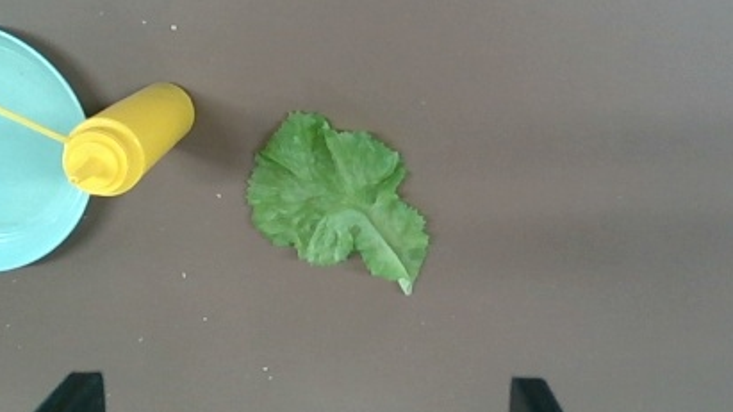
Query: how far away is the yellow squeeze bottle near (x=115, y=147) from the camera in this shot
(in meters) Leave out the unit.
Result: 0.393
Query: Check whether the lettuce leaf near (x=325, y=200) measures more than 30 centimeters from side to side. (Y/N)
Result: N.
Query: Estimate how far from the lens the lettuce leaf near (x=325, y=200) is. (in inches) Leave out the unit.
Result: 21.4
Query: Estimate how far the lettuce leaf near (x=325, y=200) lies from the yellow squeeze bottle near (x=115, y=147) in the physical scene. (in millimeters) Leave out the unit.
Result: 194
